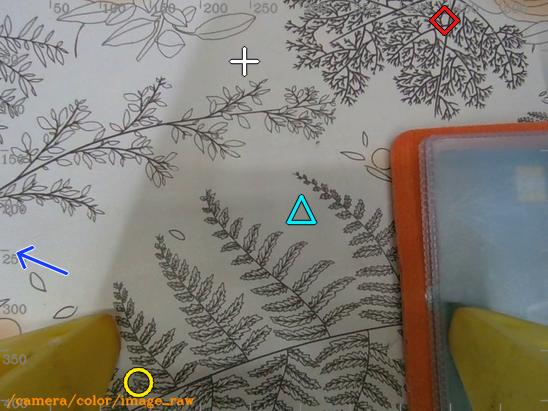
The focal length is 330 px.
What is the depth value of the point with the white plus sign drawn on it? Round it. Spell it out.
four inches
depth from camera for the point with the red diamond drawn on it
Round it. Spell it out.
four inches
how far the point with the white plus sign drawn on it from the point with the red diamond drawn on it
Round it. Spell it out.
three inches
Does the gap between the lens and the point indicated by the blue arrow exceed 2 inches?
yep
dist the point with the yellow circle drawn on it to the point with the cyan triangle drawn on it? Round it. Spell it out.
three inches
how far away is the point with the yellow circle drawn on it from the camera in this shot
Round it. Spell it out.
four inches
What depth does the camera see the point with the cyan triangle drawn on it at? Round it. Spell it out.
four inches
